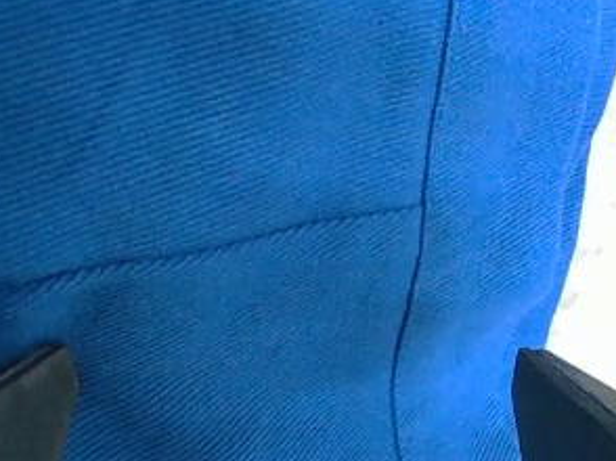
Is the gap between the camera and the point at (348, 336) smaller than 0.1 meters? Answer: no
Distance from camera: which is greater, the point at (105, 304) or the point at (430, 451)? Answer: the point at (430, 451)
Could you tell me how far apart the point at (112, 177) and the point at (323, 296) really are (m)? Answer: 0.05 meters
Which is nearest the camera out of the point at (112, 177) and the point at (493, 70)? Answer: the point at (112, 177)
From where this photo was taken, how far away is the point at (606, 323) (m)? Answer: 0.28 meters
